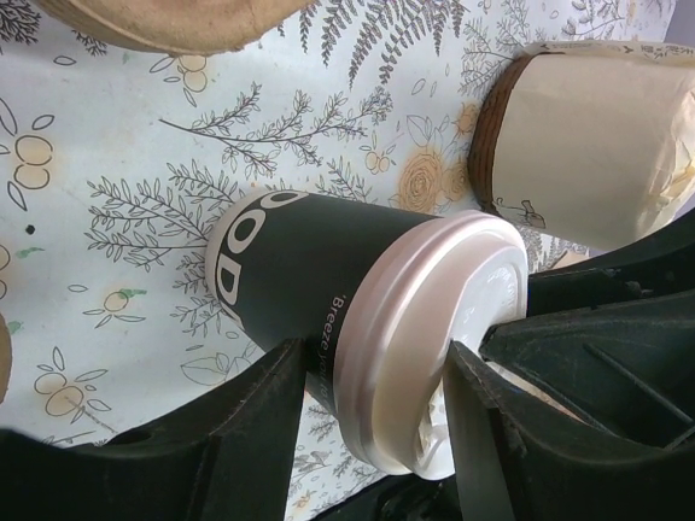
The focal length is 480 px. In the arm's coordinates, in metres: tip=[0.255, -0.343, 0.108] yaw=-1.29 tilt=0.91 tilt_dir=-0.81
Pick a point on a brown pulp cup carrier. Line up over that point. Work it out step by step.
Brown pulp cup carrier: pixel (173, 27)
Spot straight below the gripper: (372, 350)
Gap right in the picture ≈ -0.035 m
Gap up in the picture ≈ 0.089 m
Picture right, in the arm's axes = (cos(yaw), sin(yaw)) = (cos(-1.29), sin(-1.29)) = (0.277, -0.961)
Picture up, in the arm's axes = (-sin(yaw), cos(yaw)) = (0.961, 0.277)
Move = gap right * picture right + gap up * picture up = -0.035 * (0.277, -0.961) + 0.089 * (0.961, 0.277) = (0.076, 0.058) m
Target = tip + move = (0.255, -0.343) + (0.076, 0.058) = (0.331, -0.285) m
Length of the move = sqrt(0.076^2 + 0.058^2) = 0.096 m
Lined up before the move (within 0.02 m)? 0.096 >= 0.02, so no
